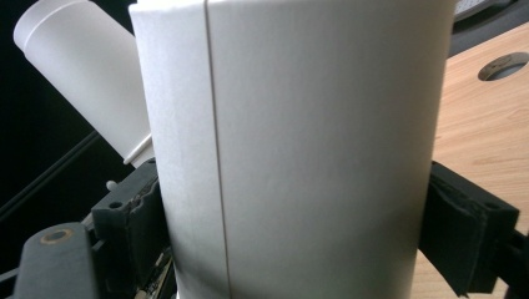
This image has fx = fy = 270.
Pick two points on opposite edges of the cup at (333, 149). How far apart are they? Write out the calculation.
Real size ~ 6.7 cm
Opposite edges: (154, 149), (432, 149)
Size in pixels = 432 - 154 = 278 px
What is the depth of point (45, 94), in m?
1.113
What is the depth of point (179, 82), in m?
0.054
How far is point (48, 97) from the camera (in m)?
1.118
